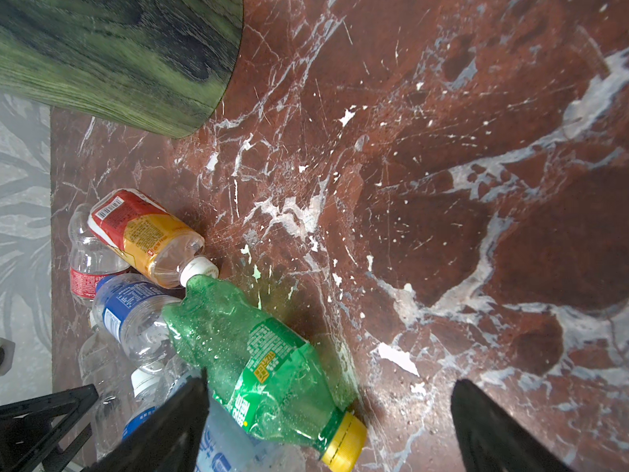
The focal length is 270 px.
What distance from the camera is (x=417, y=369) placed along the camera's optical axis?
0.160 metres

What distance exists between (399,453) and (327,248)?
13.1 centimetres

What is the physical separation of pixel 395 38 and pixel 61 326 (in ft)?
2.288

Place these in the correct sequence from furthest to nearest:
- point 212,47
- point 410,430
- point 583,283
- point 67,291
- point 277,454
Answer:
point 67,291 > point 212,47 > point 277,454 > point 410,430 > point 583,283

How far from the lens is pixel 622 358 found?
0.111m

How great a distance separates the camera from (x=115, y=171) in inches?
16.63

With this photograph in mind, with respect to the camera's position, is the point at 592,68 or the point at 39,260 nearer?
the point at 592,68

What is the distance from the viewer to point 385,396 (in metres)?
0.171

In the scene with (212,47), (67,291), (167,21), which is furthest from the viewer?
(67,291)

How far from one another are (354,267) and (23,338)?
76.5 centimetres

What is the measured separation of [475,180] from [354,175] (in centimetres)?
7.6

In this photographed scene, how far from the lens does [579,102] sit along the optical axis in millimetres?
124

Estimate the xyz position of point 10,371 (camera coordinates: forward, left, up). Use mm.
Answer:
(561, 604, -253)

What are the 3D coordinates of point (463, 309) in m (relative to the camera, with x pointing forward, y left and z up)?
(0.147, -0.084, -0.039)

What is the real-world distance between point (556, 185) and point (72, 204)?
70.1cm

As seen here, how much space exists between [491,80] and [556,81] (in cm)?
2.9

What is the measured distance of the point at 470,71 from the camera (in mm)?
151

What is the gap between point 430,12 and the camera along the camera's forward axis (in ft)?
0.544

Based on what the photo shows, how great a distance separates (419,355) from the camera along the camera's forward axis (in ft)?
0.525

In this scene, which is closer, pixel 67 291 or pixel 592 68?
pixel 592 68

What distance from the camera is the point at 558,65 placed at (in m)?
0.129

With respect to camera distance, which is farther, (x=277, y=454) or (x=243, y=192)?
(x=243, y=192)

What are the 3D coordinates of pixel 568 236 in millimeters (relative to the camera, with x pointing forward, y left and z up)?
(123, -122, 0)
